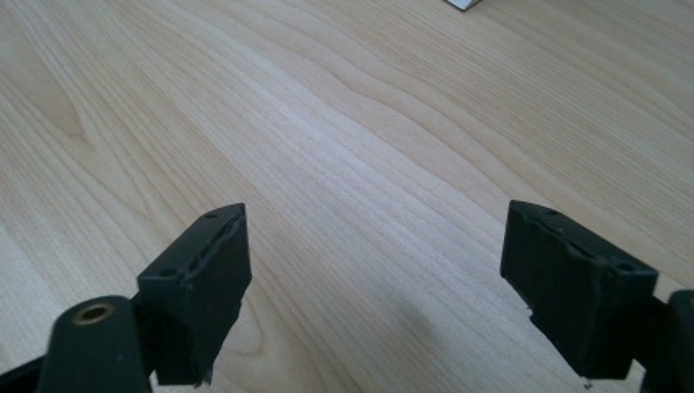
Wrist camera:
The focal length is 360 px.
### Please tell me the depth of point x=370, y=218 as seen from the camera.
approx. 14.5 centimeters

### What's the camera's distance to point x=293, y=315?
approx. 12.5 centimeters

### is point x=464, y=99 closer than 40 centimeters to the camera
yep

